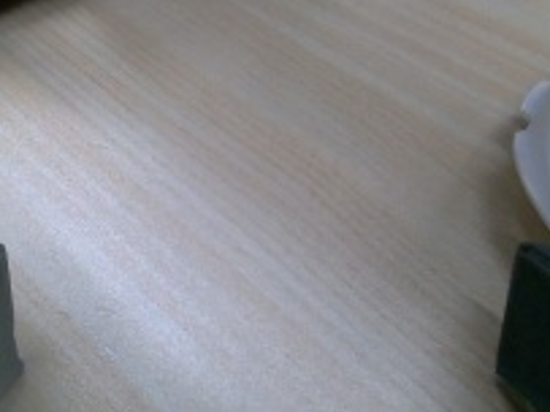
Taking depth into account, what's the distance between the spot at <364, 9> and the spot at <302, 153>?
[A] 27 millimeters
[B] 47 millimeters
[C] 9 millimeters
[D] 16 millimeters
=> B
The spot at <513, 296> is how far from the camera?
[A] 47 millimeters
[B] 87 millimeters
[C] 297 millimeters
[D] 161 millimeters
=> B
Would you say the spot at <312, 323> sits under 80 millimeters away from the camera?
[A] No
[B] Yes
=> A
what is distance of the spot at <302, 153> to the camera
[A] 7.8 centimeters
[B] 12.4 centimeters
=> B
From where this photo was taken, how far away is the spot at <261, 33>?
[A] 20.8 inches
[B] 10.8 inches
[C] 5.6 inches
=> C
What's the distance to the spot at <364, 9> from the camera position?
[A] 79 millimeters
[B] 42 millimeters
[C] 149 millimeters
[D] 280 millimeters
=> C
